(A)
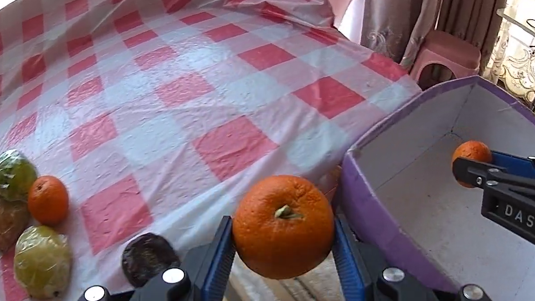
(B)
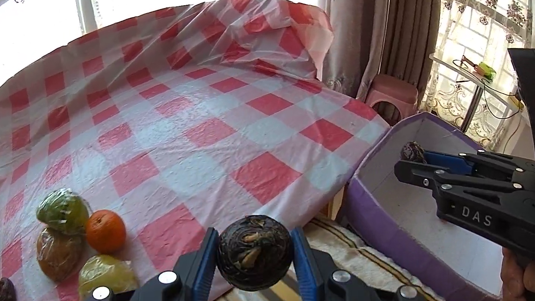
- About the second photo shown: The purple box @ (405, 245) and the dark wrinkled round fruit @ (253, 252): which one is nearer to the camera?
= dark wrinkled round fruit
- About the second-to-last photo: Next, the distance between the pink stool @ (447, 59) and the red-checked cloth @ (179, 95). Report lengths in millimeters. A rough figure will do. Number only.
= 1095
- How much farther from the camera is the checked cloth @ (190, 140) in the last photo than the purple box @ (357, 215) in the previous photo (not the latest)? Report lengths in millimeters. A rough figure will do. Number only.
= 80
